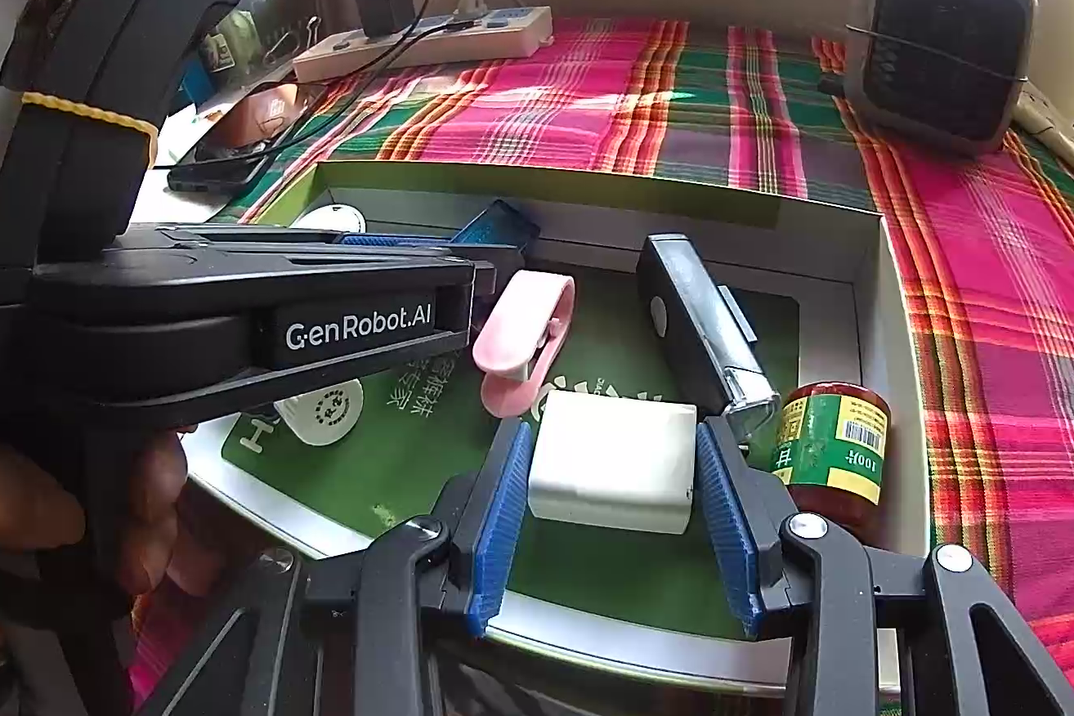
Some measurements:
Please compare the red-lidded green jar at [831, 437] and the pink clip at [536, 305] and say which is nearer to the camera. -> The red-lidded green jar.
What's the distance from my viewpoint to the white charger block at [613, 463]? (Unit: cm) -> 11.7 centimeters.
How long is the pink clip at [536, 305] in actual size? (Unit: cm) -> 4.7 centimeters.
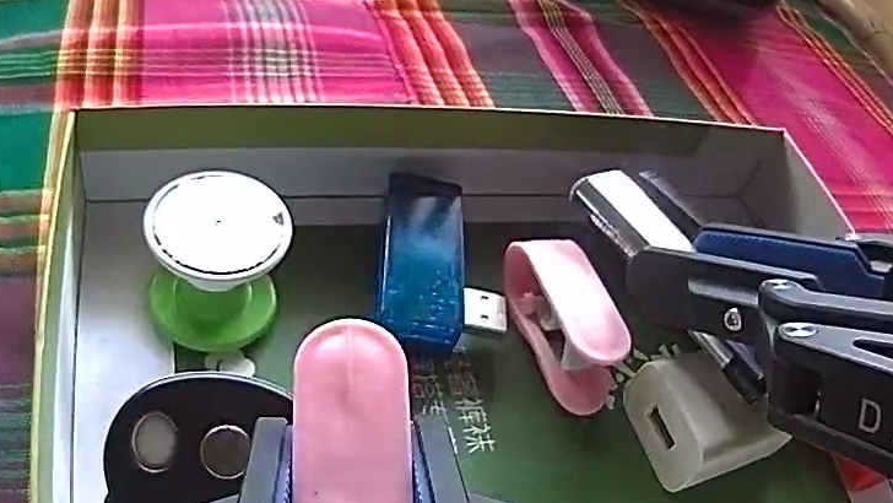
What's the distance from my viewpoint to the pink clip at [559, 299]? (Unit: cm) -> 18.6 centimeters.
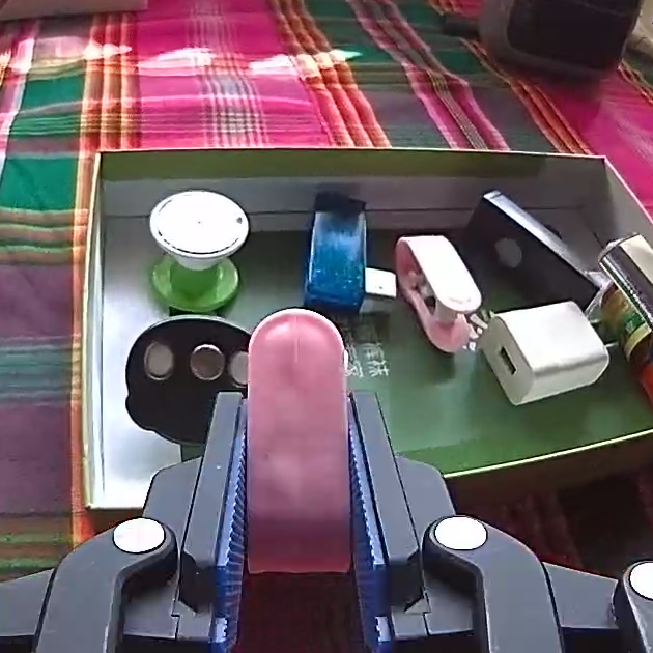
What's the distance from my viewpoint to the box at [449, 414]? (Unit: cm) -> 21.9 centimeters.
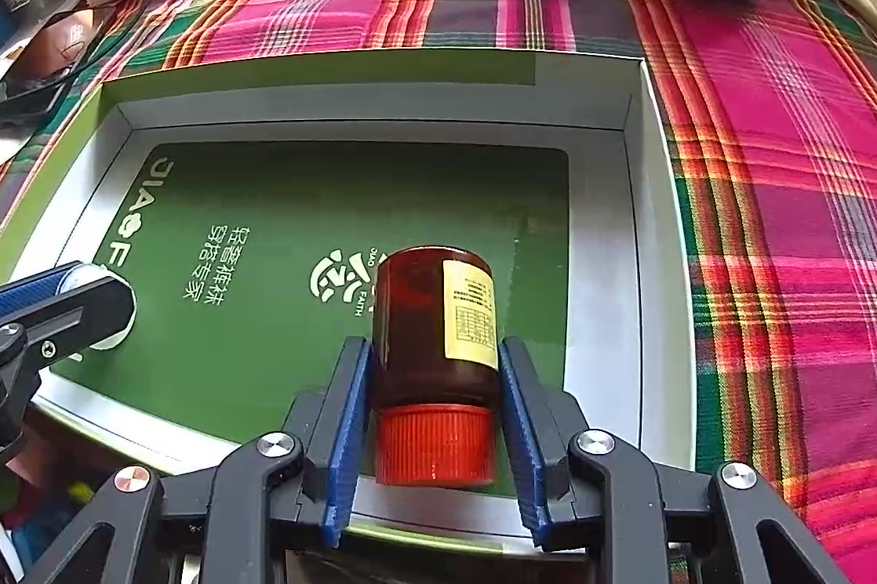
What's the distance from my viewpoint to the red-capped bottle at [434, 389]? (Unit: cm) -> 9.7 centimeters.
